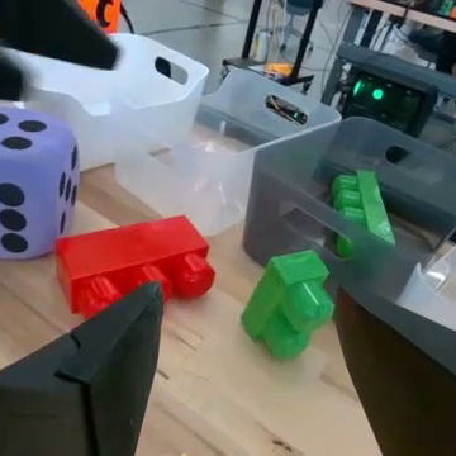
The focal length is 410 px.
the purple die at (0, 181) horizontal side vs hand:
Left.
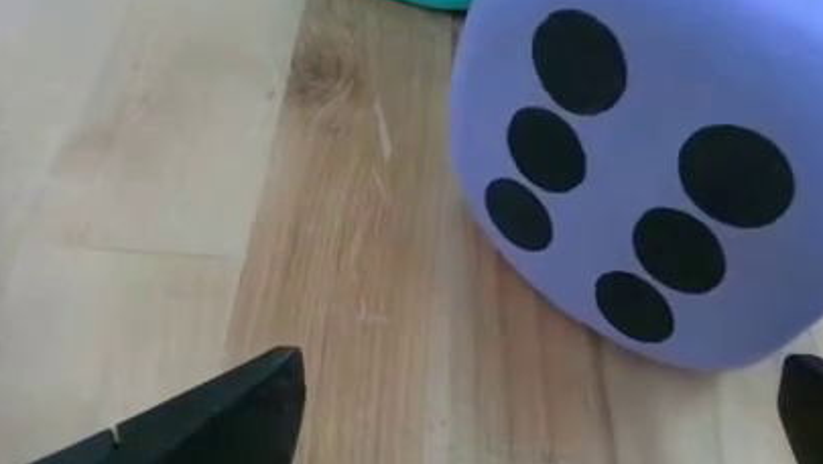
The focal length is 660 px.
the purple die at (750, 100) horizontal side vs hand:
Right.
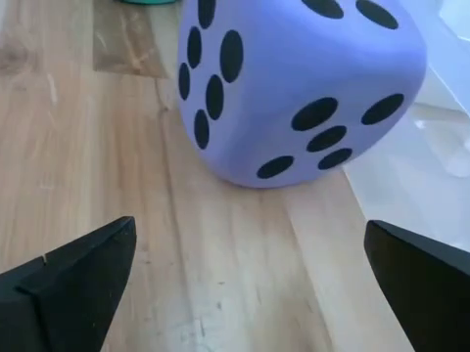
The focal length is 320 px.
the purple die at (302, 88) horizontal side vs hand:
Right.
